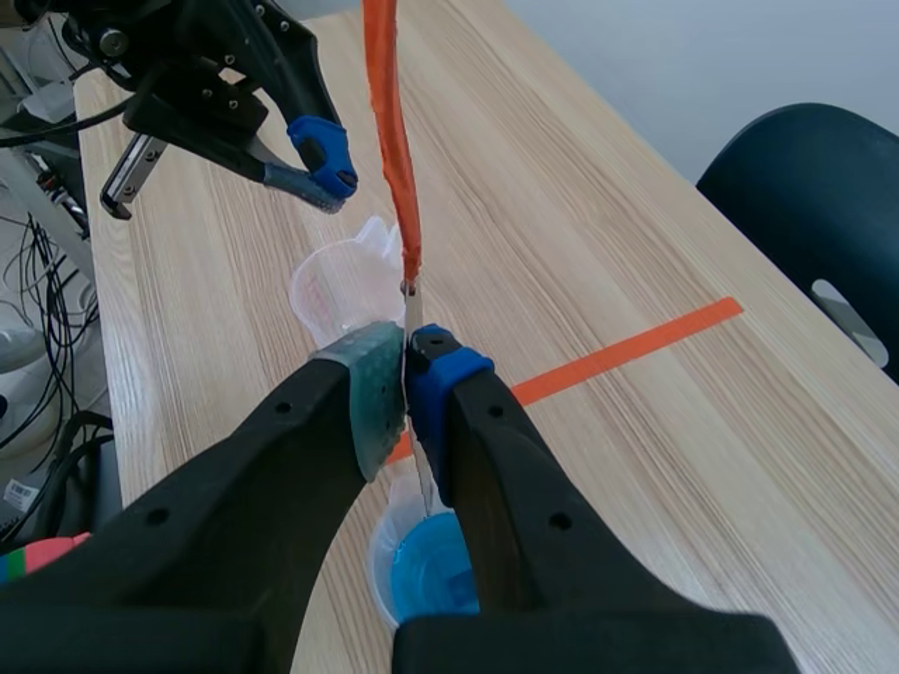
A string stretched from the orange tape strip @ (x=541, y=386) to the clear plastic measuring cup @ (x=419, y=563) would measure 171 mm.
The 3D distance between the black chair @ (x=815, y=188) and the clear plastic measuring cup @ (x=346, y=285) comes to 480 mm.
